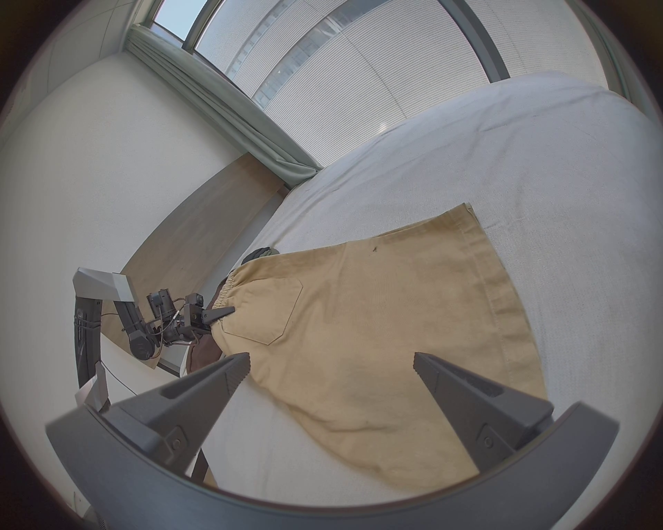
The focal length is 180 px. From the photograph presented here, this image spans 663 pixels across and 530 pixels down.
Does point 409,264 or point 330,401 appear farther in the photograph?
point 409,264

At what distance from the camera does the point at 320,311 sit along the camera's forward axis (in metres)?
0.237

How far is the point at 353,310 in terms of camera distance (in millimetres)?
213

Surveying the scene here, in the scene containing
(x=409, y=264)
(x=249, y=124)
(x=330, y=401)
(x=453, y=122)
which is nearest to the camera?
(x=330, y=401)

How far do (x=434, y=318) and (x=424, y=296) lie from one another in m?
0.028

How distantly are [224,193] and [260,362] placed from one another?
114.9 centimetres

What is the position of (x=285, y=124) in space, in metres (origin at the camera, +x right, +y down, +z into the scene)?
(-0.304, -0.974, 1.015)

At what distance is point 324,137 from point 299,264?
3.735 feet

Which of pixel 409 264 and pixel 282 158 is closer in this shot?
pixel 409 264

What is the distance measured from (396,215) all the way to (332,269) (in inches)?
5.84

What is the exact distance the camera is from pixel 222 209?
0.992 meters

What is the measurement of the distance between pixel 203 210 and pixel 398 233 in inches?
44.03

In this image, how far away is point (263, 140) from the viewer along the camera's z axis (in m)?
1.027

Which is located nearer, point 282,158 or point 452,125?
point 452,125

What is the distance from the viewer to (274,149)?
107.9cm

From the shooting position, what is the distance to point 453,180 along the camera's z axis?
24.9cm

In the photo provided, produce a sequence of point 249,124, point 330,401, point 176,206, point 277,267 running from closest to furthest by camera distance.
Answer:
point 330,401
point 277,267
point 176,206
point 249,124

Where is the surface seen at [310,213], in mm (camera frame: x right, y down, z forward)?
(-69, -189, 624)

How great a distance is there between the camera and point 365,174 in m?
0.531

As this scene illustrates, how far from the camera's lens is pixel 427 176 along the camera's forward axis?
30.6 cm

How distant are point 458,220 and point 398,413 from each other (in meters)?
0.209

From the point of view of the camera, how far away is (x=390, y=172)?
0.428 m

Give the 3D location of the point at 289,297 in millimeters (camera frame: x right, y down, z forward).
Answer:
(-65, 52, 286)
